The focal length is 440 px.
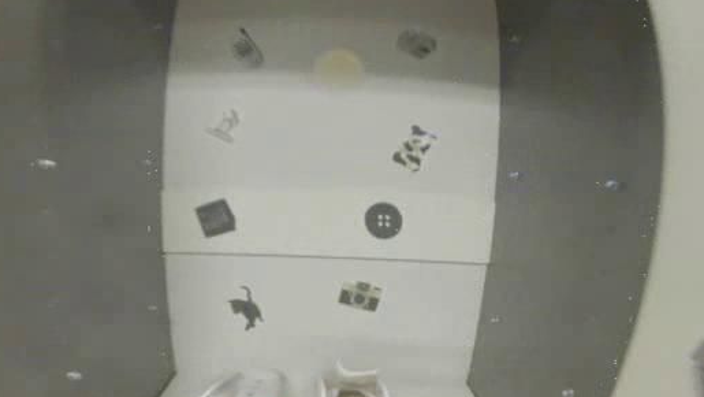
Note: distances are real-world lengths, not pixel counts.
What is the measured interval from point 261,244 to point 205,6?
13.00 inches

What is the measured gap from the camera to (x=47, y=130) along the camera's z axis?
0.235 meters

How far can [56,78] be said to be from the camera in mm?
238

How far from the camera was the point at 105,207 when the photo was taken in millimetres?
316

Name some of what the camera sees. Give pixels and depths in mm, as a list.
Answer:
- shoe cabinet (58, 211): 250 mm

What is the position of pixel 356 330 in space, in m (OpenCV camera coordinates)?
(0.005, 0.160, 0.451)

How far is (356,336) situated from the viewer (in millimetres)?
451

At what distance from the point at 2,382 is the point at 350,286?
34.6cm

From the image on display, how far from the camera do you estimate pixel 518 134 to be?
0.406 m

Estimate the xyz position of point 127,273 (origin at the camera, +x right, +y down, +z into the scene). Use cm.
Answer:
(-19.9, 6.8, 35.1)

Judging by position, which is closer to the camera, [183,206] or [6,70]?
[6,70]

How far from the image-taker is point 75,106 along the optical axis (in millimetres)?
267

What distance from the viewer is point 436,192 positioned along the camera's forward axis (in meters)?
0.457

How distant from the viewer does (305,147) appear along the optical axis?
1.486ft

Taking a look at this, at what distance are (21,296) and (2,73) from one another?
15.5 centimetres

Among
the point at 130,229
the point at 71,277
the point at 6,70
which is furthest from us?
the point at 130,229

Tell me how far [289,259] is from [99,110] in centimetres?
25.4

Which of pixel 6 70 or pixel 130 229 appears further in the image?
pixel 130 229
